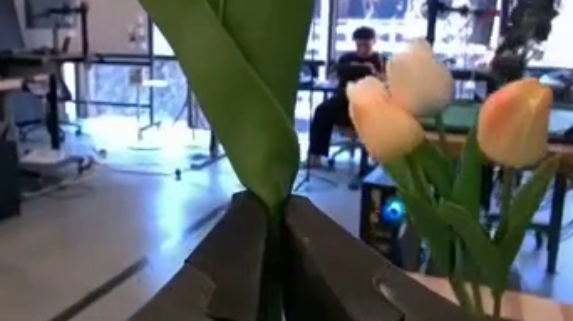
Query: Does the camera see pixel (x=72, y=264) at a greater distance than pixel (x=44, y=134)?
Result: No
Query: Which of pixel (x=377, y=40) or pixel (x=61, y=315) is the shorter distance from the camera? Answer in a sentence.
Result: Between pixel (x=61, y=315) and pixel (x=377, y=40), the nearer to the camera turns out to be pixel (x=61, y=315).
Query: What's the z-distance of pixel (x=5, y=37) from the camera? Measure in m. Answer in a sentence.
Result: The range from the camera to pixel (x=5, y=37) is 3.36 m.
Query: Looking at this photo, would you say pixel (x=297, y=310) is nearer to the camera than pixel (x=111, y=141)?
Result: Yes
Query: Estimate the true distance between pixel (x=72, y=264) and pixel (x=61, y=315). Measure in m. Answer in a sentence.
Result: The distance separating pixel (x=72, y=264) and pixel (x=61, y=315) is roughly 0.49 m.
